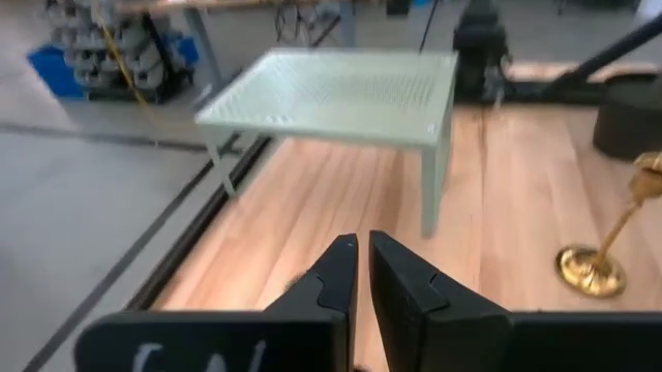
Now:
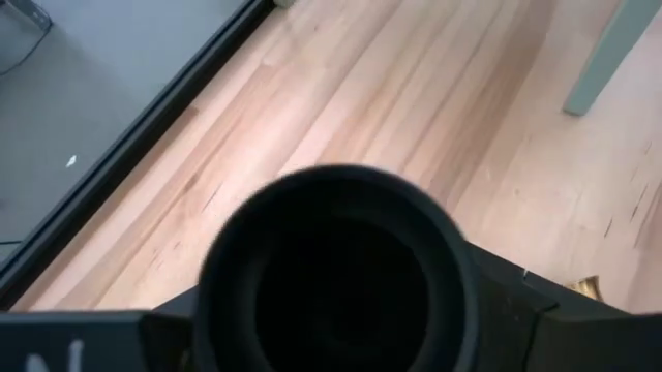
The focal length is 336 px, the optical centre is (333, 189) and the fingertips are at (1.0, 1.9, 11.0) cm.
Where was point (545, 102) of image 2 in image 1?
[411, 234]
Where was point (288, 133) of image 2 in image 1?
[255, 279]
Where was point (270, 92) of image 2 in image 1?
[236, 256]
